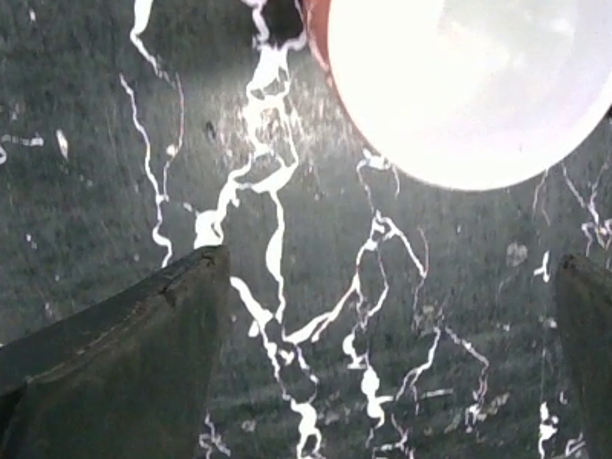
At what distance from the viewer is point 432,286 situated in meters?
0.305

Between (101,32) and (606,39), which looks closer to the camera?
(606,39)

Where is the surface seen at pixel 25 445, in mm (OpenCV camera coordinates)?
(-29, 22, 75)

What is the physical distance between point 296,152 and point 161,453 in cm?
16.6

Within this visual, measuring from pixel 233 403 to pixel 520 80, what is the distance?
209mm

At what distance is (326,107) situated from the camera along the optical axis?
0.259m

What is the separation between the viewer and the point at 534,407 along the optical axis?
0.353 meters

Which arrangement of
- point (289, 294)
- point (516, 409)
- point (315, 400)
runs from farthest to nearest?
point (516, 409), point (315, 400), point (289, 294)

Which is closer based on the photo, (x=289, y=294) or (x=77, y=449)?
(x=77, y=449)

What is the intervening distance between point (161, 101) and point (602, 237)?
216 millimetres

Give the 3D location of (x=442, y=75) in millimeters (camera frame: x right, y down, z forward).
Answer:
(33, -37, 156)

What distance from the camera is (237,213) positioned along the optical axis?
0.271 meters

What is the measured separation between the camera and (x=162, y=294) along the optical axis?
0.117 metres

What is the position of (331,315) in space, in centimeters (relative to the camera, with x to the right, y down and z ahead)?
(1.2, 3.8, 30.1)

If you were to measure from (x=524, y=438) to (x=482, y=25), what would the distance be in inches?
10.93

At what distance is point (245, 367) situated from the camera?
304 mm

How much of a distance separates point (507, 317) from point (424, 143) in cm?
18.8

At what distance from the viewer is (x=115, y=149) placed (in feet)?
0.824

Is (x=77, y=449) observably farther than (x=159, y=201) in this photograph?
No

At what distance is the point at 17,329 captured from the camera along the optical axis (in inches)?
10.85

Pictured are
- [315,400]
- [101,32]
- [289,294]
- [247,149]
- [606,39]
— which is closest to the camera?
[606,39]

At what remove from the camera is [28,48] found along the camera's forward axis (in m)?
0.232

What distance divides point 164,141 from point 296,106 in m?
0.051
